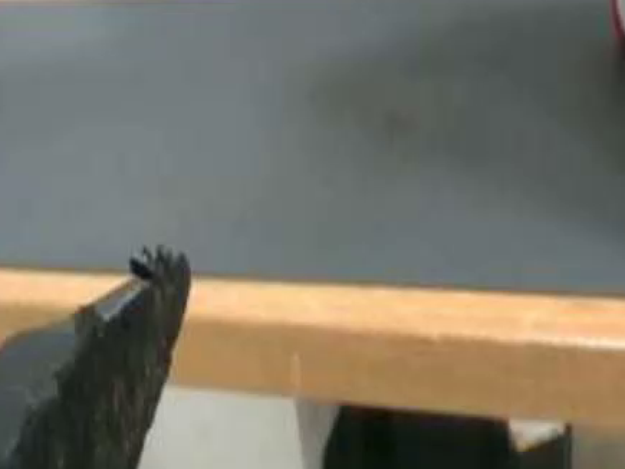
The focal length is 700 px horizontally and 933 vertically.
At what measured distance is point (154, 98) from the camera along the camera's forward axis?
16.83 inches

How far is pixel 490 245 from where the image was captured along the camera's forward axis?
24.4cm

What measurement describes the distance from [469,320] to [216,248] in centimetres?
10.8

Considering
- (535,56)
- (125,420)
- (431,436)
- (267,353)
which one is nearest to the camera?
(125,420)

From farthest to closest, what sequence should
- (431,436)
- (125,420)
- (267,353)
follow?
(431,436) > (267,353) > (125,420)

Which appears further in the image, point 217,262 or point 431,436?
point 431,436

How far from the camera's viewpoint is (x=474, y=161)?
0.303m

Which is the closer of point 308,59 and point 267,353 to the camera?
point 267,353

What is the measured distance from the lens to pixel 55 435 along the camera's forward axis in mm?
93

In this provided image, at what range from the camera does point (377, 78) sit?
0.409 metres

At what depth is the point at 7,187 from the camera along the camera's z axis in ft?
1.163

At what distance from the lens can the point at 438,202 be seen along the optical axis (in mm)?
276

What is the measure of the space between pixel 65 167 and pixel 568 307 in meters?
0.255

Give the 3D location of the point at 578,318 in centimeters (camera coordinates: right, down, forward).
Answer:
(8.0, 1.9, 20.0)

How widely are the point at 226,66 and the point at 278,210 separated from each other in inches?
7.12

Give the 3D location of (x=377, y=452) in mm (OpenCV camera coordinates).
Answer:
(130, 319, 1348)

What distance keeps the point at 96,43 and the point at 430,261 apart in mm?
380

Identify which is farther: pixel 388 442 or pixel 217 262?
pixel 388 442

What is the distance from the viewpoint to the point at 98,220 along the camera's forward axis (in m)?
0.311

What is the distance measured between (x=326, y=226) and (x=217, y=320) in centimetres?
5.8

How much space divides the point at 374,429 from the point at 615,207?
113.7cm

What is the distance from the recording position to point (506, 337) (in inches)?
7.88

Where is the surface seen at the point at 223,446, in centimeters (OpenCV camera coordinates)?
(-15.7, 29.5, 132.0)
